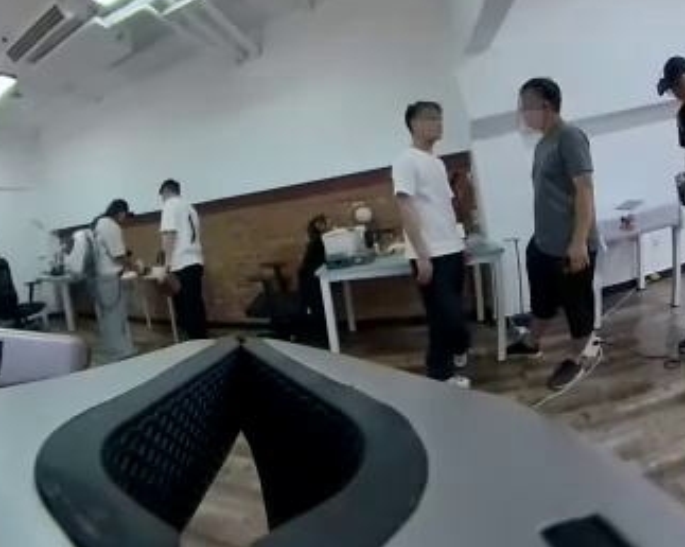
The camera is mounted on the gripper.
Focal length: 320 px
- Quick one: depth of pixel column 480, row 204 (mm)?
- The camera is 2529 mm from pixel column 480, row 204.
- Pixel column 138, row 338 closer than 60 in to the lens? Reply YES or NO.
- NO
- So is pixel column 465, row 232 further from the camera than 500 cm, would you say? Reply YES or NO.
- NO
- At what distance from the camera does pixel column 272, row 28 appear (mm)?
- Depth: 2321 mm.
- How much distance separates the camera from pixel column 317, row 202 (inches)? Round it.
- Close to 110 in.
